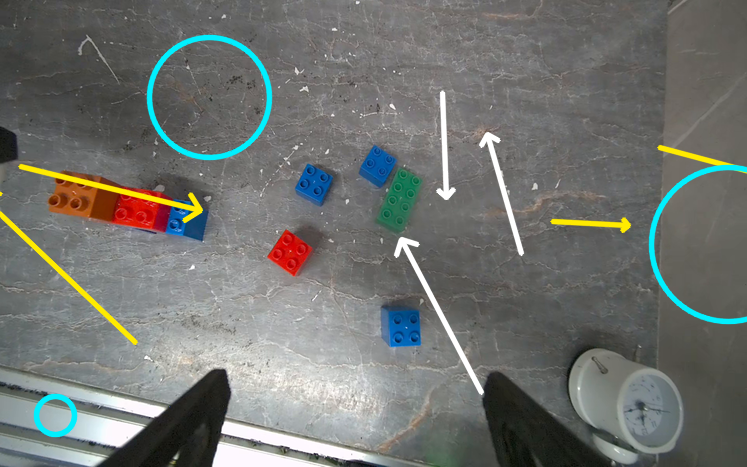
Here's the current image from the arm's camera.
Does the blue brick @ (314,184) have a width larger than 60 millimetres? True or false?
false

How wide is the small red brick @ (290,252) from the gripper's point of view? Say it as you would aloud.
thirty-three millimetres

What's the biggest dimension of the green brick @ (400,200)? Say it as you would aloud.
sixty-eight millimetres

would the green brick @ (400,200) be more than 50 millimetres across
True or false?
false

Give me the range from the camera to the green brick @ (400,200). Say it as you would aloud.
two hundred ninety-six millimetres

